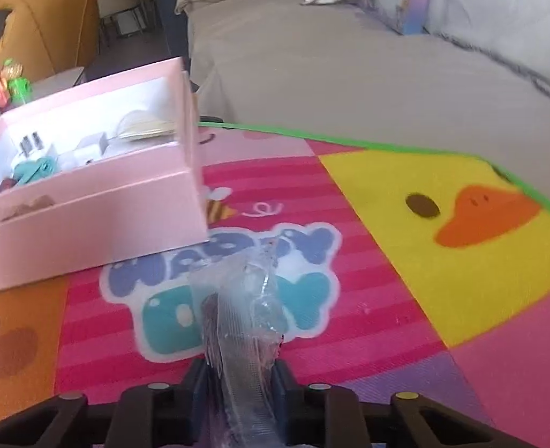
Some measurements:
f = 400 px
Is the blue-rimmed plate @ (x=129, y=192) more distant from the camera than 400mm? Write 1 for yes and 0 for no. I'd need a view that shows the blue-rimmed plate, and this one doesn't.
how far is it the point at (x=35, y=32) to the point at (x=481, y=199)
(Unit: millimeters) Answer in a sentence. They're about 2074mm apart.
Of the two, the point at (x=85, y=34) and the play mat @ (x=420, y=255), which one is farther back? Answer in a sentence. The point at (x=85, y=34) is further away.
Quick one: the point at (x=468, y=186) or the point at (x=58, y=184), which is farther out from the camera? Answer in a sentence. The point at (x=468, y=186) lies farther out.
